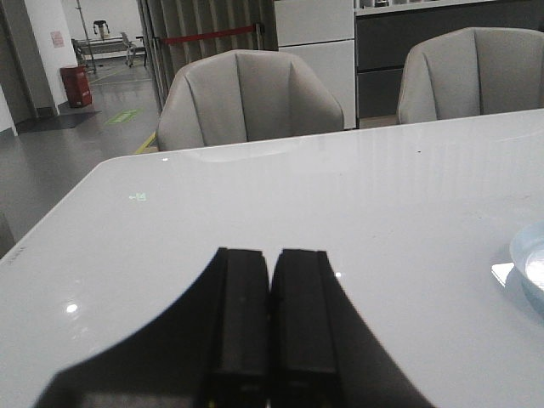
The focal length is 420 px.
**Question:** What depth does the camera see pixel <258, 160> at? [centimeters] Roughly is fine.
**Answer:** 79 cm

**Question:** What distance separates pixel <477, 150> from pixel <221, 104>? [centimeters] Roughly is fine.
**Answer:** 68 cm

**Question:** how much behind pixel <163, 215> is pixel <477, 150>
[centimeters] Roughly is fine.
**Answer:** 11 cm

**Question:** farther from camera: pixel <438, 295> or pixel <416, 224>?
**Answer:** pixel <416, 224>

